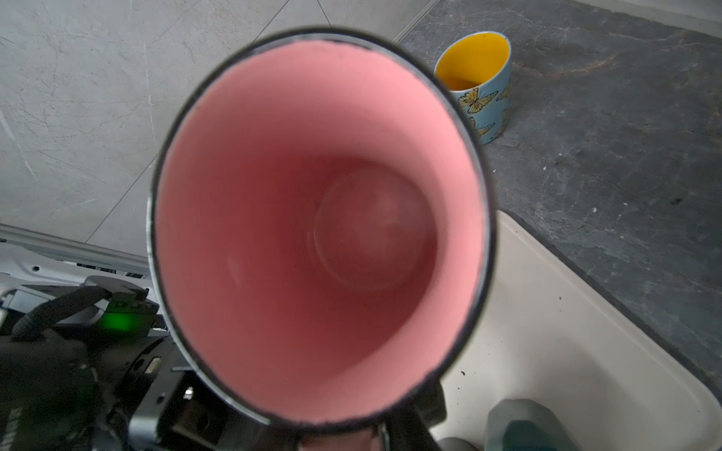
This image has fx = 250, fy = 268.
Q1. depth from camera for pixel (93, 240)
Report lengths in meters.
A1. 0.601

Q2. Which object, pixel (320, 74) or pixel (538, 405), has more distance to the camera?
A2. pixel (538, 405)

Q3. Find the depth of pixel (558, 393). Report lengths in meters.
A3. 0.264

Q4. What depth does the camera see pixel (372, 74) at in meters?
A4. 0.061

